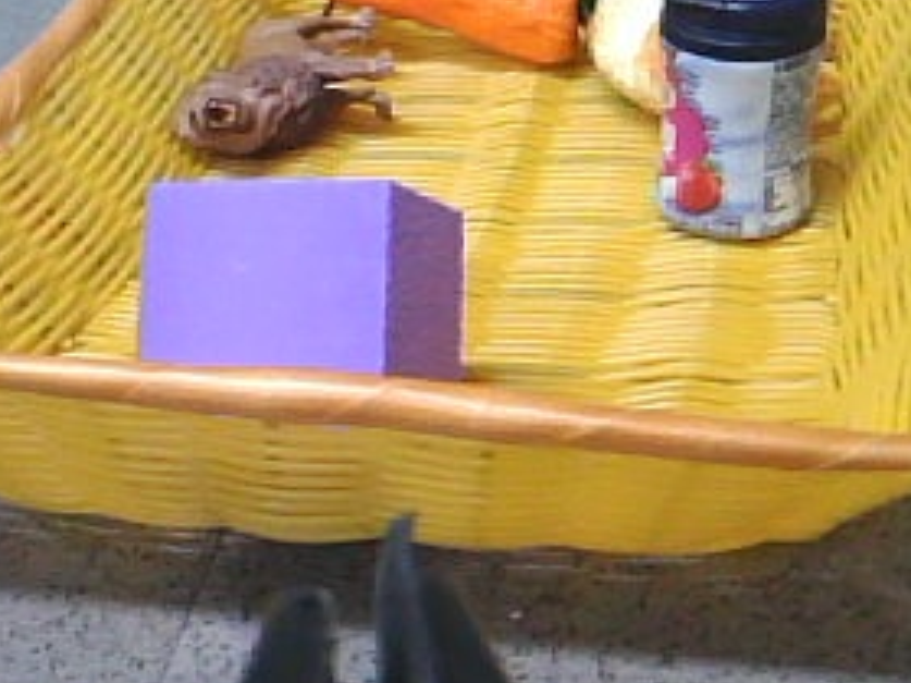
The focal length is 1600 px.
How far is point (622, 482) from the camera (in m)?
0.325
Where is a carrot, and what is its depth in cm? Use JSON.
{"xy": [416, 1], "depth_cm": 60.8}
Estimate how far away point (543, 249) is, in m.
0.502
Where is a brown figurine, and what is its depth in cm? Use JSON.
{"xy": [275, 99], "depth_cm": 55.0}
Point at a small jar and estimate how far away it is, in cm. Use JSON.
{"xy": [742, 86], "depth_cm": 46.2}
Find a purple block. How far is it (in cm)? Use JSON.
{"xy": [295, 272], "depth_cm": 34.8}
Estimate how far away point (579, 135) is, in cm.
56.7
